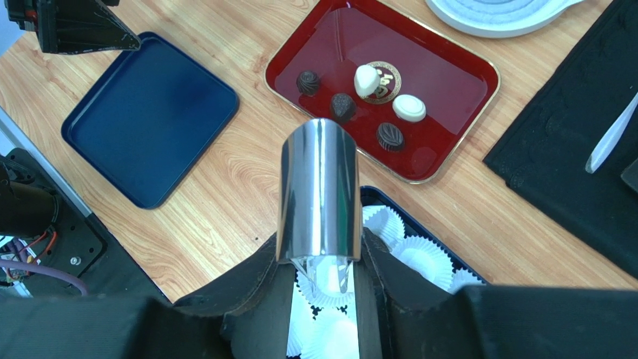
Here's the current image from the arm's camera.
- How big is the gap between the gripper tips and the red tray at <346, 40>?
- Around 353 millimetres, I'd say.
